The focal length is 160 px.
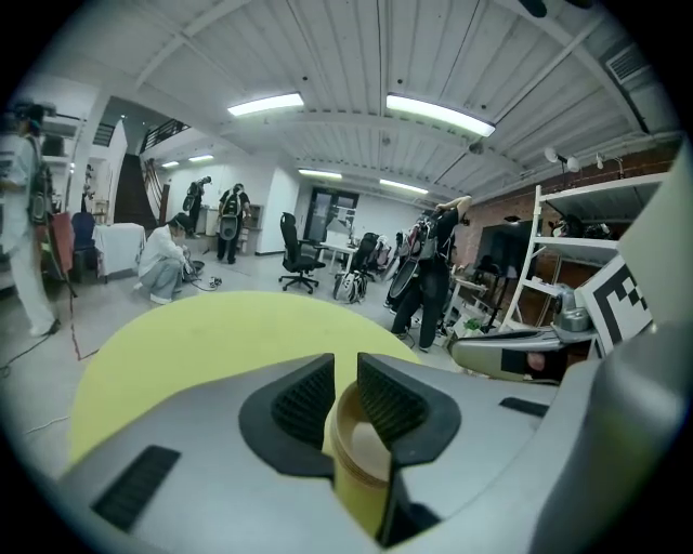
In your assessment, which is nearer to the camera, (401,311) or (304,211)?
(401,311)

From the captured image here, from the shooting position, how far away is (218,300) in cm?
36.9

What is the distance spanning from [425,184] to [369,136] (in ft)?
7.320

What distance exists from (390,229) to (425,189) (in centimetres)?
170.6

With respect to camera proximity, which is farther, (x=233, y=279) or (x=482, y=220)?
(x=482, y=220)

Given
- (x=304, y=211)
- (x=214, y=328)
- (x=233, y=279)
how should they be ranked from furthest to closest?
(x=304, y=211) > (x=233, y=279) > (x=214, y=328)

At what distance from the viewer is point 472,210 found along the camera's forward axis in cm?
365.9

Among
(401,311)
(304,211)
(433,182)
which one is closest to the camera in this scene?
(401,311)

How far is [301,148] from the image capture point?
3617 millimetres

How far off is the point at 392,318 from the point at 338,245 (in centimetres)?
153.2

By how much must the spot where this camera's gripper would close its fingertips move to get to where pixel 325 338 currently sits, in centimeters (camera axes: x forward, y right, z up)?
(25.1, -5.4, -9.1)

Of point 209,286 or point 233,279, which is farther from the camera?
point 233,279

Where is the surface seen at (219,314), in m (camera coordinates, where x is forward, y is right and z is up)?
(0.324, -0.295, -0.092)

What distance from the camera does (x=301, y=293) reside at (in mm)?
2451

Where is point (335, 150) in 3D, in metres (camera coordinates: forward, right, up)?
(3.523, -0.263, 3.109)

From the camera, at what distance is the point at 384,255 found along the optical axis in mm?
4416

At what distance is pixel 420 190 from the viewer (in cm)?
386.6

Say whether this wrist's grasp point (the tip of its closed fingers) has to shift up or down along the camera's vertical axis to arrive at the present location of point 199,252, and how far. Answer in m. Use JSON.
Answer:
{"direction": "up", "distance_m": 0.589}

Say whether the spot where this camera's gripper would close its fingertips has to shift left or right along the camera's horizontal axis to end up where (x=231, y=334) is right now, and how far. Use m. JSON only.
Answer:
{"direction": "left", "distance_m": 0.240}

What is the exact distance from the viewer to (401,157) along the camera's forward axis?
3174 millimetres

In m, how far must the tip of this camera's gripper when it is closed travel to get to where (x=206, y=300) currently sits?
0.442

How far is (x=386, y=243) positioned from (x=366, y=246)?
3.507 feet

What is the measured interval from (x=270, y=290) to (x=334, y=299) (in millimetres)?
989

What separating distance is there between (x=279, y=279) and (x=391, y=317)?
1.957 metres

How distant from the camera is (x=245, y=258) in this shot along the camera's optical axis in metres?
3.636

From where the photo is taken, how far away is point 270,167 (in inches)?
147.24

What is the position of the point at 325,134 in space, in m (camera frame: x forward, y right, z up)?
(2.851, -0.431, 2.995)
